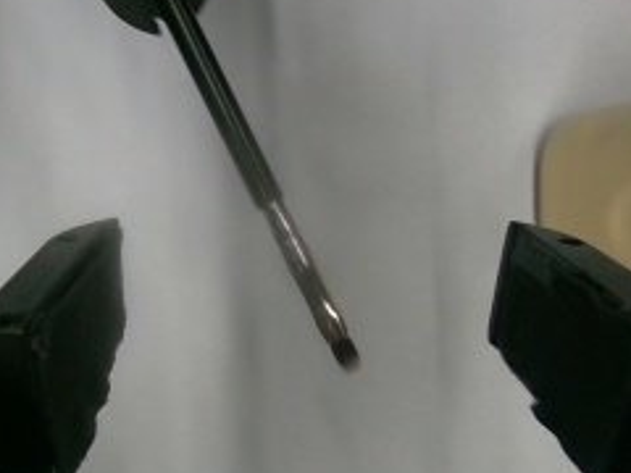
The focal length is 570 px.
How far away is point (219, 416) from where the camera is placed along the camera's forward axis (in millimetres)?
224

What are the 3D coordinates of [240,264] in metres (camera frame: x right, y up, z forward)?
(-0.030, -0.011, 0.222)

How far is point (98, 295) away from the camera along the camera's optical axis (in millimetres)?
79

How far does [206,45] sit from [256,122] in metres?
0.115

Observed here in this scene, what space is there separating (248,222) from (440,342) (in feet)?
0.321

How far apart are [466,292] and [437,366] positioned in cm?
3.4

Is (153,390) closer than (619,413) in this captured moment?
No

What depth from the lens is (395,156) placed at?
0.780 ft

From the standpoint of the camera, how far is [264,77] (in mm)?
219

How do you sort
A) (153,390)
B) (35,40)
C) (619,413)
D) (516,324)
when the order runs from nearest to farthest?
(619,413), (516,324), (35,40), (153,390)

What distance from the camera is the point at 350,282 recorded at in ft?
0.774

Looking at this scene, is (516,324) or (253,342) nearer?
(516,324)

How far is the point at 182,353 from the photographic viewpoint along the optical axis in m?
0.218

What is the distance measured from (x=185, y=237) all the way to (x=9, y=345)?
157mm

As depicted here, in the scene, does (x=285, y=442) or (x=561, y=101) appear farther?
(x=561, y=101)

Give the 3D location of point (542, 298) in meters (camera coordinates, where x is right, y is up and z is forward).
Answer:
(0.034, -0.009, 0.090)

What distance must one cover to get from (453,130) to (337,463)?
0.147 meters

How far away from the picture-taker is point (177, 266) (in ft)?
0.705

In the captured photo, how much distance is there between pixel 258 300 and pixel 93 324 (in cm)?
14.9

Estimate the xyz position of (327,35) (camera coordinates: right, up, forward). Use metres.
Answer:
(0.004, 0.079, 0.225)

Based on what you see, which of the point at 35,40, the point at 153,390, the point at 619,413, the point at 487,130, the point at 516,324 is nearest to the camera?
the point at 619,413

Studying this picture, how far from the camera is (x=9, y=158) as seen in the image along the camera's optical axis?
19.4 centimetres

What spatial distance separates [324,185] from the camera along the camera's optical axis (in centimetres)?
23.0
